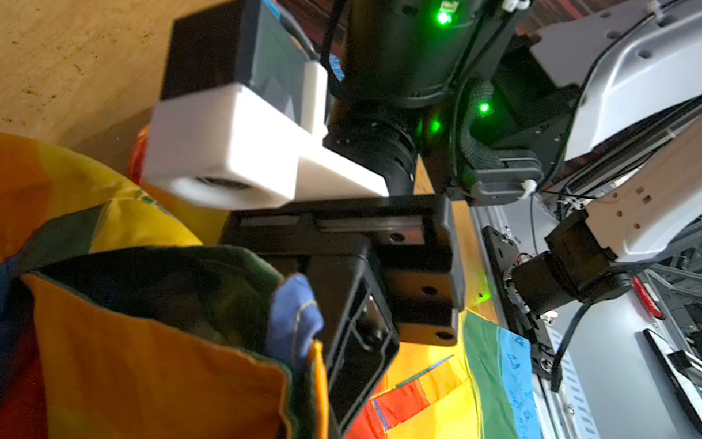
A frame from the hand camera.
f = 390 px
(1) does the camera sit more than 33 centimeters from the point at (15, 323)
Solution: No.
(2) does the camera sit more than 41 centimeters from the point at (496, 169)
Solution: No.
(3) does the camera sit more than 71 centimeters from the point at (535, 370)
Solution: No.
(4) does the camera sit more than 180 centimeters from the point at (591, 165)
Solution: No.
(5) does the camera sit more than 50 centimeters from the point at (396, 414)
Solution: No.
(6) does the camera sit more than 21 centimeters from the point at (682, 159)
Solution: Yes.
